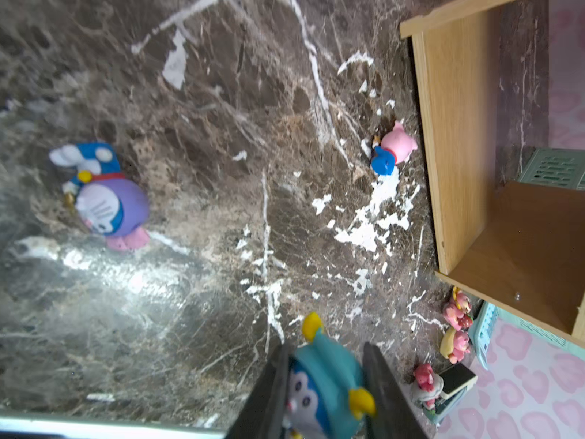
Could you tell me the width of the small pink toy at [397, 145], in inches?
1.1 inches or so.
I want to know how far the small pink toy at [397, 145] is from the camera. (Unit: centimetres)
Estimated at 23.3 centimetres.
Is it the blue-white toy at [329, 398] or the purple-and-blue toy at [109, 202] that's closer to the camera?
That's the blue-white toy.
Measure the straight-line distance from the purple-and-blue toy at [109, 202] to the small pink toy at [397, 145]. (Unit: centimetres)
I'd say 21.3 centimetres.
